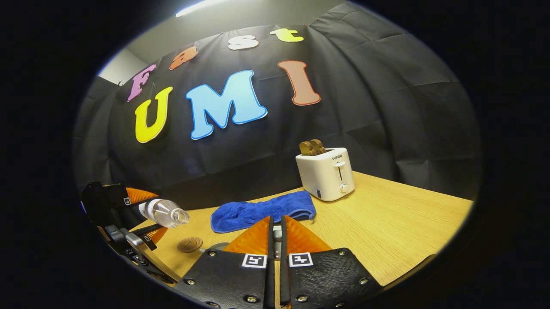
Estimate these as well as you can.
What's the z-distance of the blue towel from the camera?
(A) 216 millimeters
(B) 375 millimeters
B
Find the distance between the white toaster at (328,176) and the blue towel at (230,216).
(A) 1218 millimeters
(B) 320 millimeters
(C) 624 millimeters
B
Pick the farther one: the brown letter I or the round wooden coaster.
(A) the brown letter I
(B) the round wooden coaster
A
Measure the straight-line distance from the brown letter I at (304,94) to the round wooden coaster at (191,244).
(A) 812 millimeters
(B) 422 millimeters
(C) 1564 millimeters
A
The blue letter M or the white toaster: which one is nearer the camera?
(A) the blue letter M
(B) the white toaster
B
